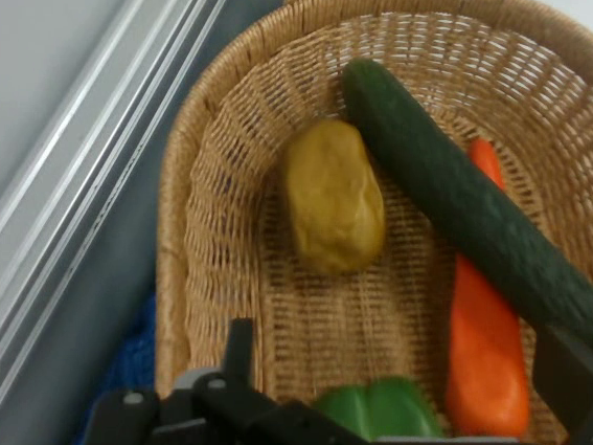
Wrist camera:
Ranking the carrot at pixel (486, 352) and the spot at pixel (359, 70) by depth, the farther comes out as the spot at pixel (359, 70).
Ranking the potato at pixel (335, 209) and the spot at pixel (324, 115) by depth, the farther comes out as the spot at pixel (324, 115).
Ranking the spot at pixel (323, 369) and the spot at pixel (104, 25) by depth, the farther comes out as the spot at pixel (104, 25).
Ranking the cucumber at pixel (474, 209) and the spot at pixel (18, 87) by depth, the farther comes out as the spot at pixel (18, 87).
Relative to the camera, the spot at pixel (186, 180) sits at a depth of 34.4 cm.
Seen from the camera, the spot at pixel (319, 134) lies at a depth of 36.0 cm.
